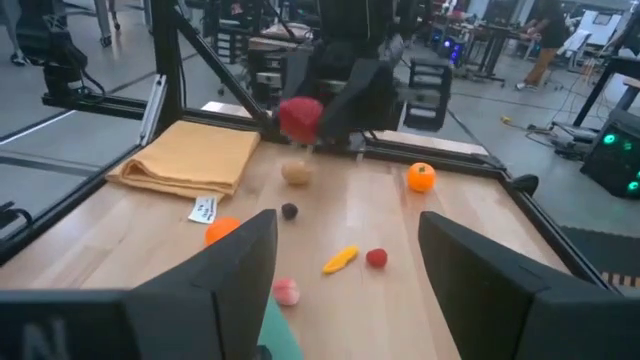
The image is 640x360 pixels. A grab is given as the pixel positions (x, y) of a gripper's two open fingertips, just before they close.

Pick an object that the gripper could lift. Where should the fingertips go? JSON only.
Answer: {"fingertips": [[270, 179], [315, 173]]}

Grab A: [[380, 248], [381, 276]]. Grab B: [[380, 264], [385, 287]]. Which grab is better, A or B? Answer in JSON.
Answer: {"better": "A", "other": "finger_hits_object"}

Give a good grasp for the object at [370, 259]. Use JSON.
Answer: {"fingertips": [[370, 246], [379, 276]]}

